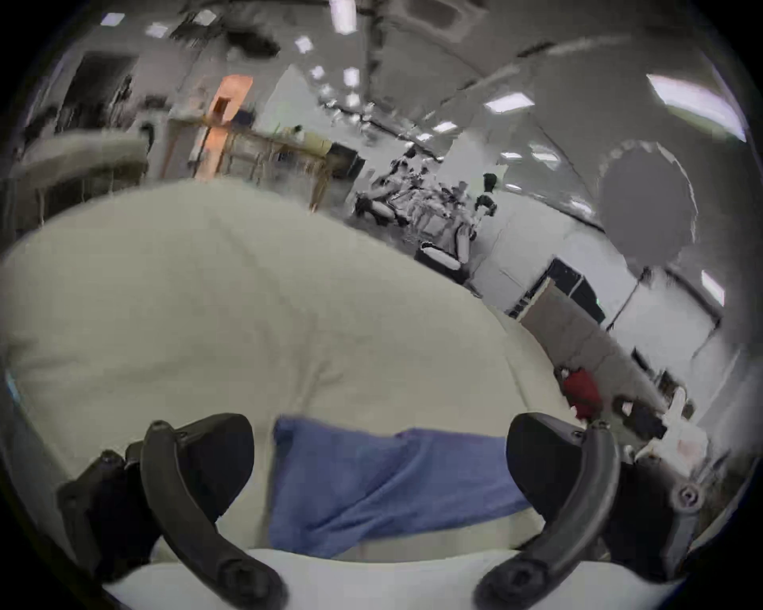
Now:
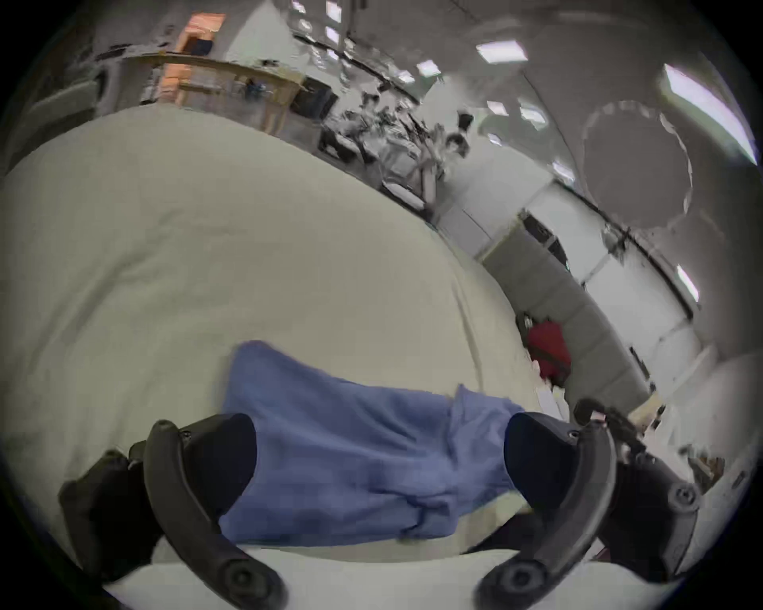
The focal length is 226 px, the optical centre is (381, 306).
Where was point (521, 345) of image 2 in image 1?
[560, 392]
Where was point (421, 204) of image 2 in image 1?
[458, 264]
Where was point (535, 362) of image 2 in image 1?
[573, 407]
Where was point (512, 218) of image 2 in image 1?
[542, 266]
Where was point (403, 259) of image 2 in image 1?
[469, 340]
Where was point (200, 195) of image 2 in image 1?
[330, 305]
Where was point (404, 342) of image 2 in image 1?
[486, 407]
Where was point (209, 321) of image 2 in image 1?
[391, 411]
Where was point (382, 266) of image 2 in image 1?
[460, 351]
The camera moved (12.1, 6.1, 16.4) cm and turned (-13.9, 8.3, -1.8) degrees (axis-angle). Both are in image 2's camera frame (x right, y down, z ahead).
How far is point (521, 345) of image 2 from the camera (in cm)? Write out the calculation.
Match in image 1: (560, 392)
Lens distortion: too large to triangulate
Depth ≈ 74.9 cm
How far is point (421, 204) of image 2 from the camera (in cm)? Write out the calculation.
Match in image 1: (458, 264)
Lens distortion: too large to triangulate
Depth ≈ 234.9 cm
